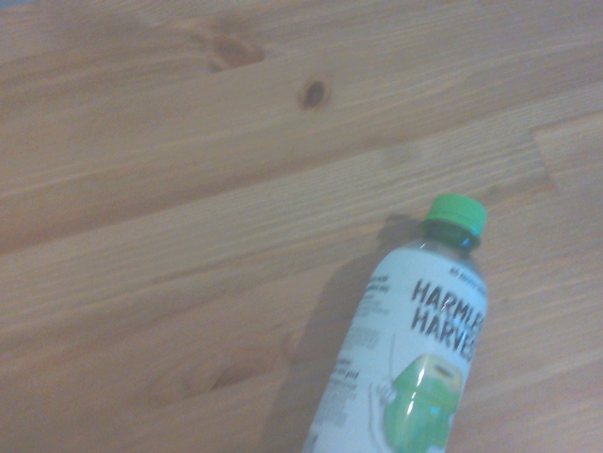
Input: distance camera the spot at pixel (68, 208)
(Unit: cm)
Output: 33.3 centimetres
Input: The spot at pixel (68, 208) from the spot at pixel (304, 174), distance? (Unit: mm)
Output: 139 millimetres
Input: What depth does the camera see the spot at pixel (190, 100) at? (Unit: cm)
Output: 35.6 centimetres
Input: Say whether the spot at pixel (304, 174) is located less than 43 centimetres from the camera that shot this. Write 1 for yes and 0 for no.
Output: 1
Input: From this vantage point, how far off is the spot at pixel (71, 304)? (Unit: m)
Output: 0.316 metres
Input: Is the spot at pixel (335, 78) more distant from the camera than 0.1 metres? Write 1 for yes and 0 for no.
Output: 1
